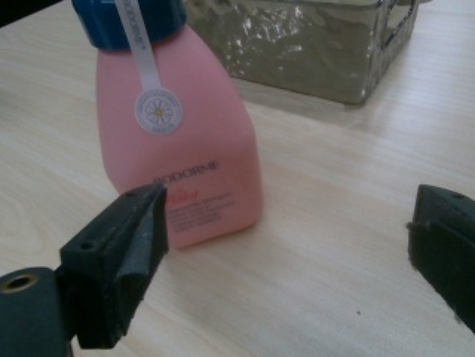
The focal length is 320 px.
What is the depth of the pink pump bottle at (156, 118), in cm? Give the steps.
Actual size ≈ 6.1 cm
Endpoints: (100, 129), (241, 102)
Apparent size = √((241 - 100)² + (129 - 102)²) = 144 px
Depth = focal length × actual size / apparent size = 320 × 6.1 / 144 = 13.6 cm
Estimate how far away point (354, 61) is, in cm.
22.9
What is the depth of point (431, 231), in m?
0.086
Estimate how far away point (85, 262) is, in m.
0.063
